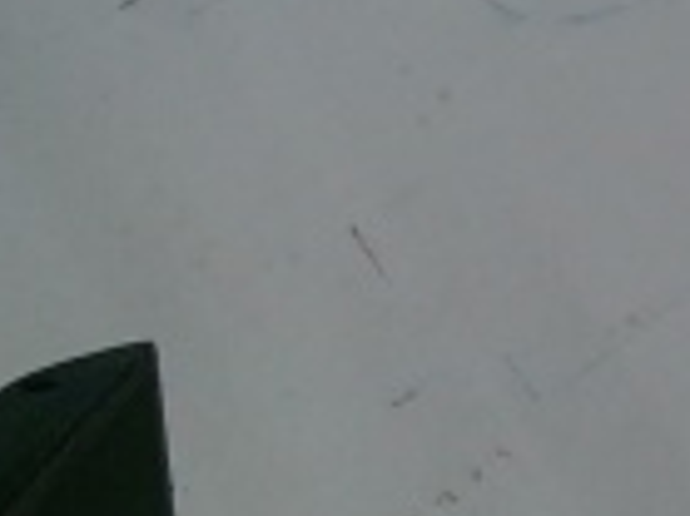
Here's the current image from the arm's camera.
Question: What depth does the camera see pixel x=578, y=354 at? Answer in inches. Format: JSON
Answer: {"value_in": 10.7}

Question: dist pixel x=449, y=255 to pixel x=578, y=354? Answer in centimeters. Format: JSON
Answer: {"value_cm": 4.2}

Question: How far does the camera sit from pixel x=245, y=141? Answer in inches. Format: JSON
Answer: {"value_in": 11.4}

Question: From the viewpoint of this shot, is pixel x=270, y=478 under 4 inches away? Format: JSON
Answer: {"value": false}

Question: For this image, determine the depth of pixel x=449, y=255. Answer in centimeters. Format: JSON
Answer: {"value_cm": 27.9}

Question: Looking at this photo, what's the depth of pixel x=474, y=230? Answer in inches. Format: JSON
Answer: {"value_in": 11.0}

